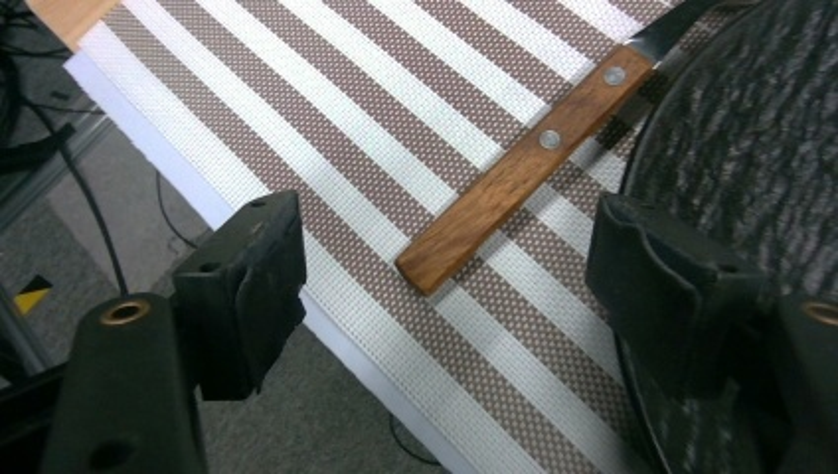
how far apart the wooden handle @ column 437, row 253 and the dark plate @ column 734, row 164 Answer: 9.1 cm
how wide the wooden handle @ column 437, row 253 is? Answer: 1.3 cm
From the image, estimate how long the wooden handle @ column 437, row 253 really is. Answer: 9.8 cm
